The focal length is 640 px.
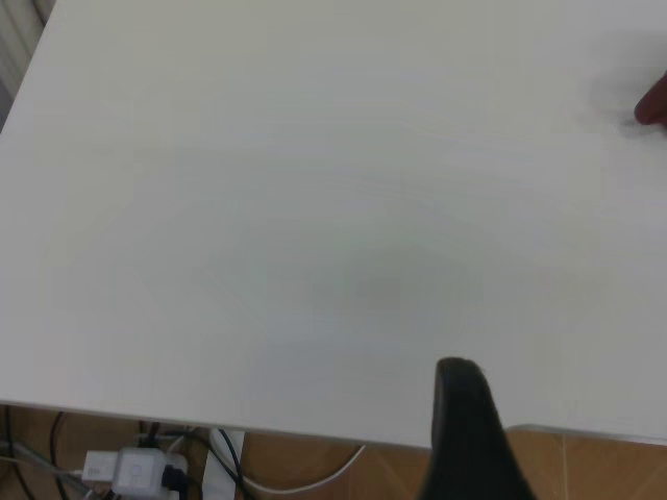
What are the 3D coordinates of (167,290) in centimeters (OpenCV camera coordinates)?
(-13.6, 2.5, 50.2)

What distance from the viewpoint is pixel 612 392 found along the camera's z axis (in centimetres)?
47.9

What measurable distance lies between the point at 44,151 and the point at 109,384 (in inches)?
8.68

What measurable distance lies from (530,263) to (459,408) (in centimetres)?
44.1

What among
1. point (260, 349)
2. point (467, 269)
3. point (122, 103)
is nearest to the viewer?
point (260, 349)

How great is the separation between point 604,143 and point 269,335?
13.62 inches

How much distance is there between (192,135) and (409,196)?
7.82 inches

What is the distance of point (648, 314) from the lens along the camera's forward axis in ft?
1.665

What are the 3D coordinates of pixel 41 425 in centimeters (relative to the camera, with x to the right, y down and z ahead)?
(-59.1, 33.2, 127.3)

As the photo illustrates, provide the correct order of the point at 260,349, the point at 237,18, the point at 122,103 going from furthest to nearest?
1. the point at 237,18
2. the point at 122,103
3. the point at 260,349

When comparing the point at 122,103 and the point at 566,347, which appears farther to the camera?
the point at 122,103

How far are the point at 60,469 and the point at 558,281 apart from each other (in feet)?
3.480

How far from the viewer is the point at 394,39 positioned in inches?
24.56

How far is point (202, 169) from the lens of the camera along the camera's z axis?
551mm

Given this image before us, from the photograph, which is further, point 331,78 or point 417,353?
point 331,78

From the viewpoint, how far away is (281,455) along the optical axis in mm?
1262

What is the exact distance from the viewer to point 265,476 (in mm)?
1241

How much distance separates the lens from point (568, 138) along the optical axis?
22.82 inches

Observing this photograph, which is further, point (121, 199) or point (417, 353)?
point (121, 199)

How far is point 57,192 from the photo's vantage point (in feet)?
1.760

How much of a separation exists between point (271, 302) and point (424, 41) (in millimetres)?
307

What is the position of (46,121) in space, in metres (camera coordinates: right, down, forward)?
(-0.258, -0.120, 0.567)

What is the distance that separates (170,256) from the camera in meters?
0.514
